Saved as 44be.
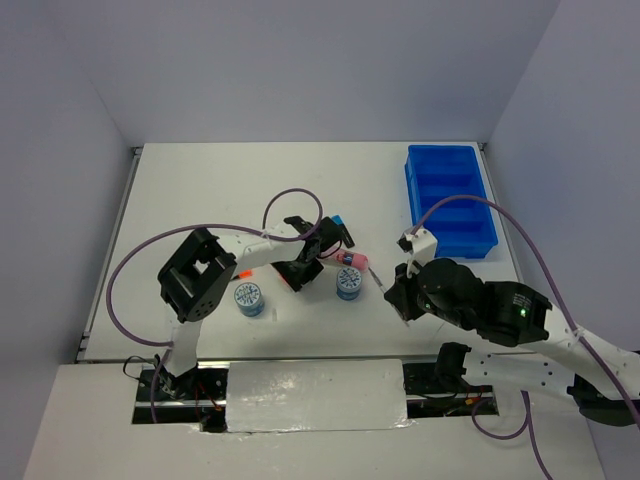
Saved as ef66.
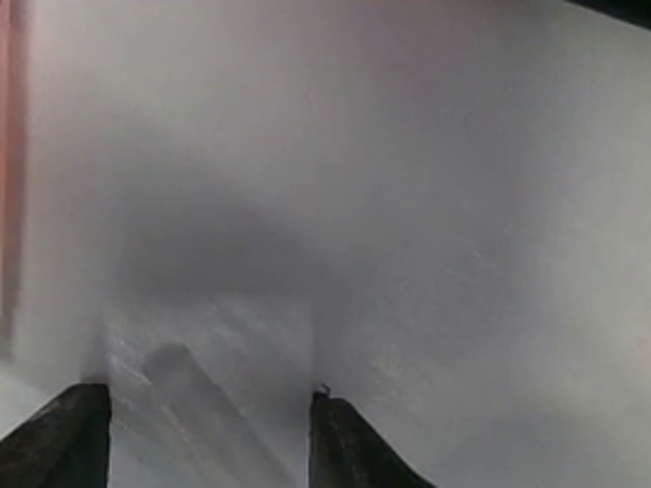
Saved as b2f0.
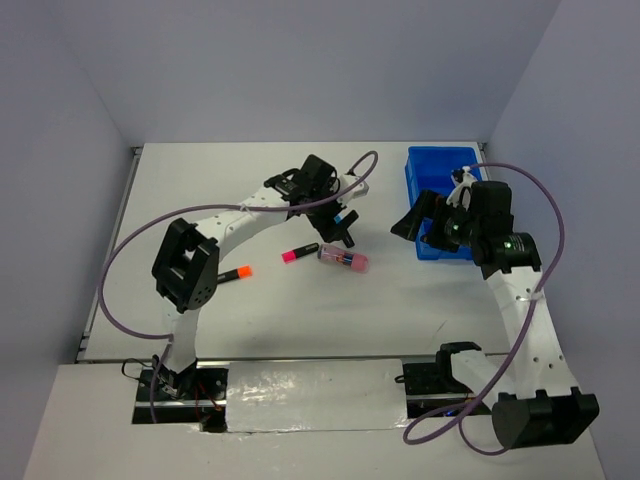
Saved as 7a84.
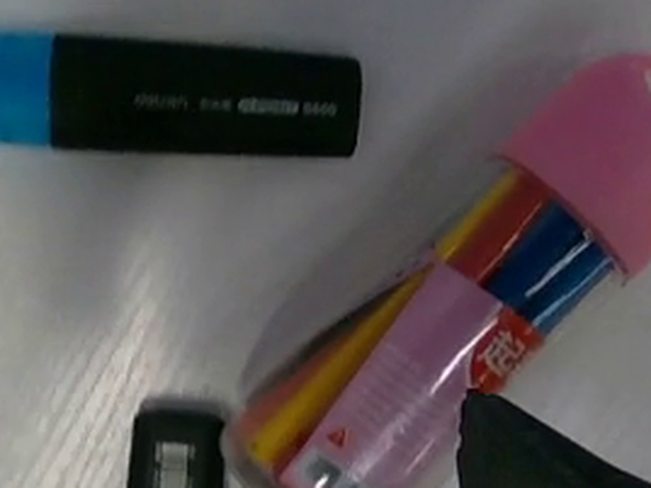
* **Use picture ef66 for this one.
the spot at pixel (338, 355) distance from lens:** 0.145 meters
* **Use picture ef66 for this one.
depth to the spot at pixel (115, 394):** 0.145 meters
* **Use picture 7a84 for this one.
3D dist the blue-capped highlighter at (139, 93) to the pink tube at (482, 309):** 0.093 meters
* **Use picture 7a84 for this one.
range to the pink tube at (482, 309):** 0.209 meters
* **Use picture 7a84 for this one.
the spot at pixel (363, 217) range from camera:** 0.245 meters
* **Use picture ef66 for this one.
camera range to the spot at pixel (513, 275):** 0.140 meters
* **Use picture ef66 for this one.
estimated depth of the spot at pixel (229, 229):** 0.132 meters
